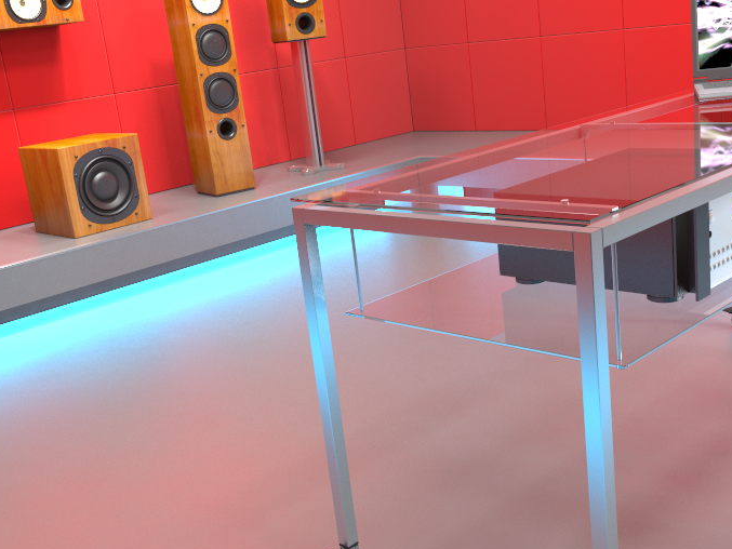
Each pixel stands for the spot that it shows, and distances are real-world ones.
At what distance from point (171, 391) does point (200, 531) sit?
0.85 meters

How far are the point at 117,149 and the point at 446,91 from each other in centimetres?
240

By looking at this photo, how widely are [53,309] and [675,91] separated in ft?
9.99

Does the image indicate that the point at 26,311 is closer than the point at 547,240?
No

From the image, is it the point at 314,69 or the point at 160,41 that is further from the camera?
the point at 314,69

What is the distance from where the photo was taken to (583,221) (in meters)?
1.13

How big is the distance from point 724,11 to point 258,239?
2.62 m

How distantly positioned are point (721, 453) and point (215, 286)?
2291 millimetres

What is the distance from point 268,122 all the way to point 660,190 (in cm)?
411

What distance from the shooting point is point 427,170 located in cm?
162

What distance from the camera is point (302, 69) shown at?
15.3 feet

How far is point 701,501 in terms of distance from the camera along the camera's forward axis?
1.80 meters

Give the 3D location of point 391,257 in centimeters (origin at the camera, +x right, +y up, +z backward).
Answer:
(11, 7, -394)

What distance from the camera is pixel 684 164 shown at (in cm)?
139

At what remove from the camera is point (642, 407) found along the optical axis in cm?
224

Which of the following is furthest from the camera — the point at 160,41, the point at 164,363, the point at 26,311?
the point at 160,41

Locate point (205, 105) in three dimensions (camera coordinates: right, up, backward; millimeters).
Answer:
(-713, 753, -4286)

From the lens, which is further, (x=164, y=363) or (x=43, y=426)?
(x=164, y=363)

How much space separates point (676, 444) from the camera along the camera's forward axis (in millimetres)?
2040

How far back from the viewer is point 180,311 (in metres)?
3.52

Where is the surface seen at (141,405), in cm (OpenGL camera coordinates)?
(-62, -36, -264)

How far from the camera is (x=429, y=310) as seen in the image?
1.56 meters

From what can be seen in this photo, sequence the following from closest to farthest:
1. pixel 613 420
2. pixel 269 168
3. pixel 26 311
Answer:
pixel 613 420
pixel 26 311
pixel 269 168
